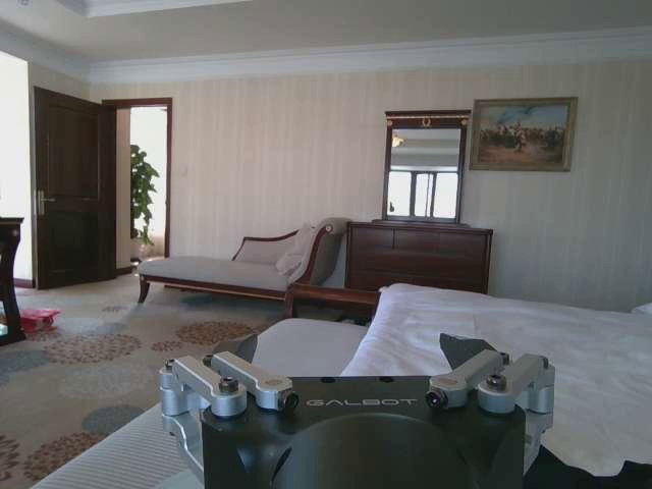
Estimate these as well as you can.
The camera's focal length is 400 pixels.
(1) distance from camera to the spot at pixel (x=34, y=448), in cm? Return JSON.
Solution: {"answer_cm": 150.8}
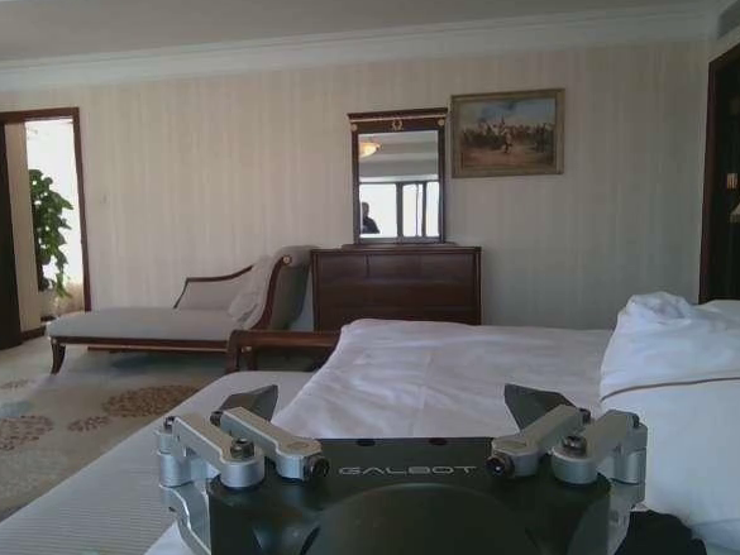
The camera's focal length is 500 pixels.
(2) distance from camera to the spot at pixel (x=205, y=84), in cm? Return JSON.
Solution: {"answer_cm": 391.6}
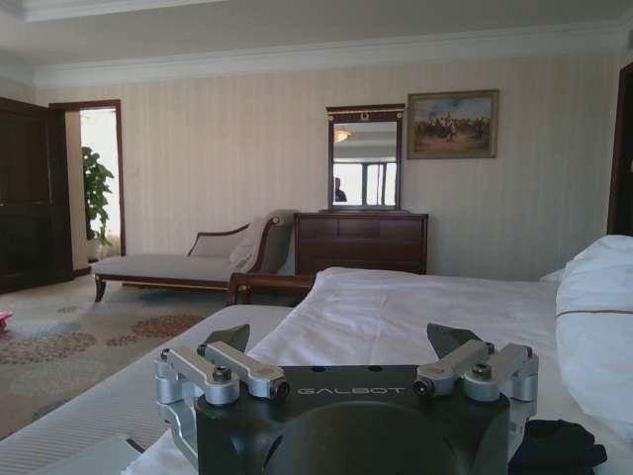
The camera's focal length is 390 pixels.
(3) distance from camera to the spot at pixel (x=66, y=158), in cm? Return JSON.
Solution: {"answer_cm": 448.7}
